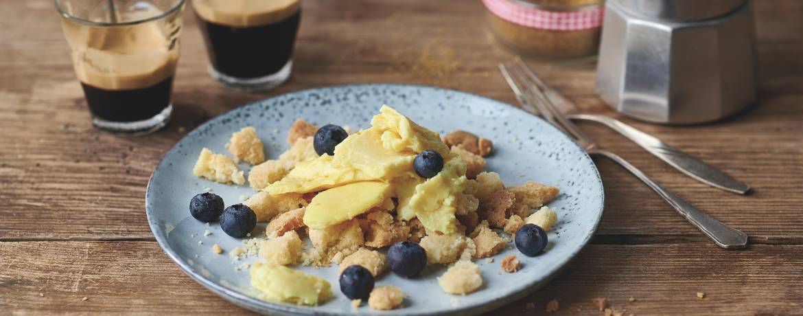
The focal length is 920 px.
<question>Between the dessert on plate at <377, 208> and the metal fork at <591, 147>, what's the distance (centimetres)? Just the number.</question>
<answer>14.0</answer>
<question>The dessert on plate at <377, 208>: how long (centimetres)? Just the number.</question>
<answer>15.5</answer>
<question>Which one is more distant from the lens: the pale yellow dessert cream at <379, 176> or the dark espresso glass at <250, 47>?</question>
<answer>dark espresso glass</answer>
